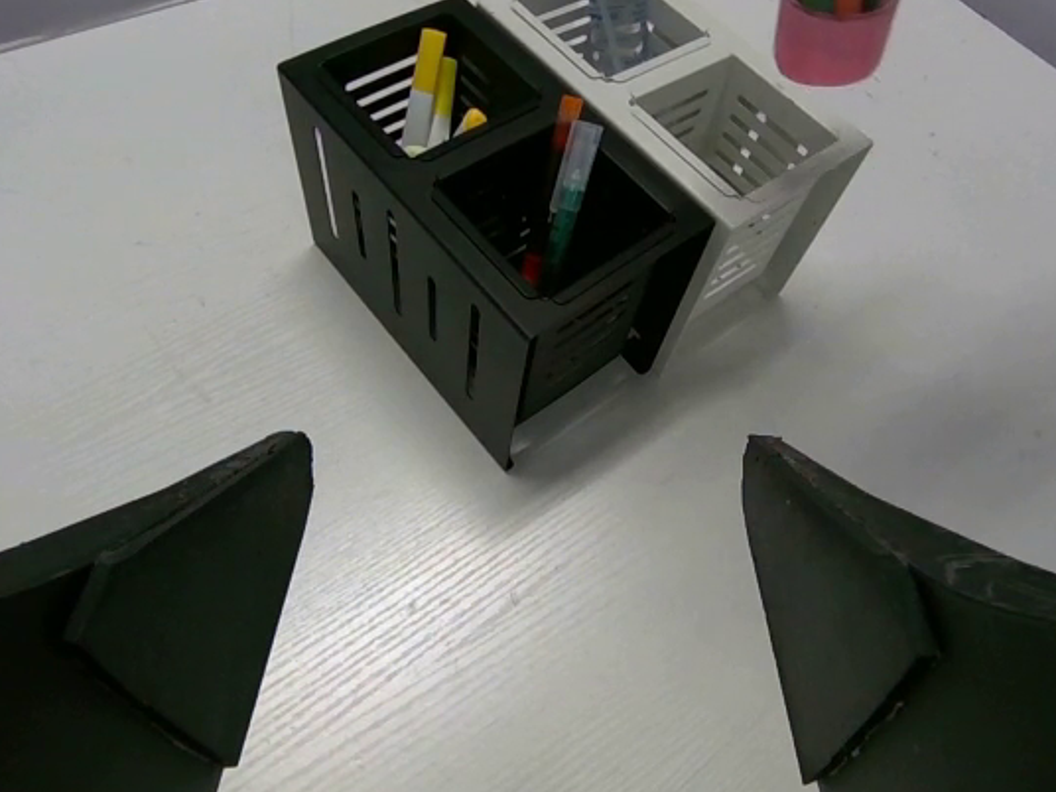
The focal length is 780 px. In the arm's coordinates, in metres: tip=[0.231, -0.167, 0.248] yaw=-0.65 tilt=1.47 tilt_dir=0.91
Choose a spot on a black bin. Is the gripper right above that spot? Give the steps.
Black bin: at (422, 231)
Going straight down, the gripper lands at: (464, 691)
Error right in the image: about -0.035 m
Error up in the image: about 0.155 m
Image right, in the arm's axes = (cos(yaw), sin(yaw)) = (cos(-0.65), sin(-0.65)) = (0.796, -0.605)
Image up, in the arm's axes = (-sin(yaw), cos(yaw)) = (0.605, 0.796)
Move = error right * image right + error up * image up = -0.035 * (0.796, -0.605) + 0.155 * (0.605, 0.796) = (0.066, 0.145) m
New position = tip + move = (0.231, -0.167) + (0.066, 0.145) = (0.297, -0.022) m
Distance to move = sqrt(0.066^2 + 0.145^2) = 0.159 m
Lined up (within 0.02 m)? 0.159 >= 0.02, so no
